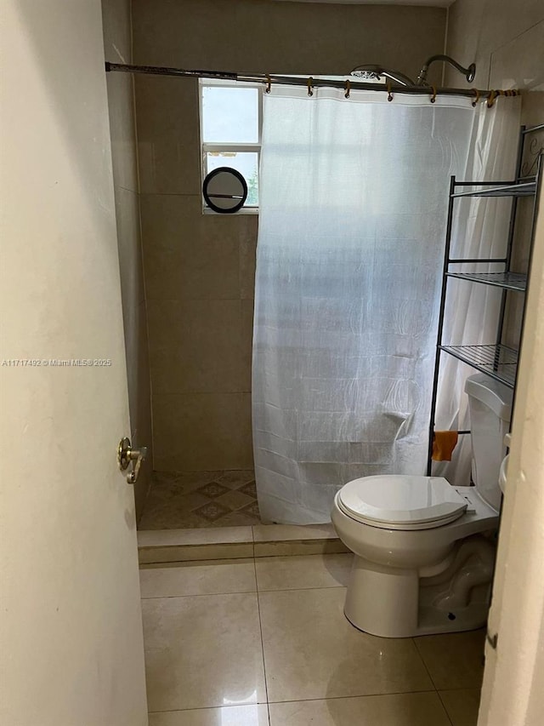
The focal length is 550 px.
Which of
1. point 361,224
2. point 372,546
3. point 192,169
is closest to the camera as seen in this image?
point 372,546

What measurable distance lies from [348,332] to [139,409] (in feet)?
3.38

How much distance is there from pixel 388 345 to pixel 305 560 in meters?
0.91

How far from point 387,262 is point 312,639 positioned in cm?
136

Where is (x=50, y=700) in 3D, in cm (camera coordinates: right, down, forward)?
(-29, 45, 73)

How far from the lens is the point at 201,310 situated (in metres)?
2.74

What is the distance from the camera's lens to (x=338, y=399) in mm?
2219

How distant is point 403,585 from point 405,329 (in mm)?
937

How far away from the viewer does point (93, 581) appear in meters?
0.91

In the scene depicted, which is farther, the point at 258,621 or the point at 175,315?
the point at 175,315

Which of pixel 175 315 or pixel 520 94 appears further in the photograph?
pixel 175 315

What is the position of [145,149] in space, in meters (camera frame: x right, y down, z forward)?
(-0.58, -0.97, 2.52)

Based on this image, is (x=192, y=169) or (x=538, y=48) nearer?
(x=538, y=48)

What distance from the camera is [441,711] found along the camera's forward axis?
1.55m

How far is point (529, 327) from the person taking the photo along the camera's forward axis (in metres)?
0.49

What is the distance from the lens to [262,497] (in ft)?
7.52

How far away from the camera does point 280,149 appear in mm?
1983

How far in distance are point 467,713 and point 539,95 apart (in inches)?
74.6

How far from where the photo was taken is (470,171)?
2.06 m

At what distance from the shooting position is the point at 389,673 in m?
1.67

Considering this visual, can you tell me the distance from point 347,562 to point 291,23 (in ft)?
7.54

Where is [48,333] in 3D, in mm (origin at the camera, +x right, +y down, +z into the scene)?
(-291, -39, 718)

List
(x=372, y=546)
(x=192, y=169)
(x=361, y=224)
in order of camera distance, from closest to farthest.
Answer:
(x=372, y=546)
(x=361, y=224)
(x=192, y=169)
